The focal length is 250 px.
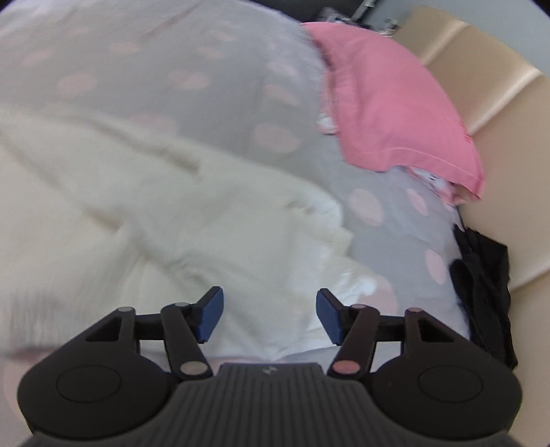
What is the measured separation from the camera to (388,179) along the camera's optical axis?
1.531ft

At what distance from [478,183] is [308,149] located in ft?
1.646

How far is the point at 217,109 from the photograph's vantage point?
343 millimetres

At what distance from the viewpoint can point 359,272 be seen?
30.4 centimetres

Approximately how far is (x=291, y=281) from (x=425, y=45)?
1230 millimetres

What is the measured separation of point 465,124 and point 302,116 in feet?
1.921

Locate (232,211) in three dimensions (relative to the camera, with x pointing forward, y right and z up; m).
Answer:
(0.265, -0.044, 0.012)

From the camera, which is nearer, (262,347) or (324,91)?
(262,347)

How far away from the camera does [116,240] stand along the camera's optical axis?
0.192 metres

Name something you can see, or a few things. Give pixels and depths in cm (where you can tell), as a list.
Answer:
- pink pillow (390, 102): 46.3 cm
- black garment (483, 286): 37.3 cm
- beige headboard (500, 113)

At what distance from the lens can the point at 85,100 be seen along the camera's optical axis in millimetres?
244

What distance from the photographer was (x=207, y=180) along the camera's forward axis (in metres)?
0.271

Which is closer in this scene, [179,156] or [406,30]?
[179,156]

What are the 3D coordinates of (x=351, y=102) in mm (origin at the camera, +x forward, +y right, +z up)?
(488, 162, 254)

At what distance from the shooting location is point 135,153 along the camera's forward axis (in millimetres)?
243

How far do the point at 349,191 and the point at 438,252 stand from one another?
0.229 metres

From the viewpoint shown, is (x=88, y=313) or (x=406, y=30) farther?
(x=406, y=30)

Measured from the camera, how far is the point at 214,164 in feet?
0.941
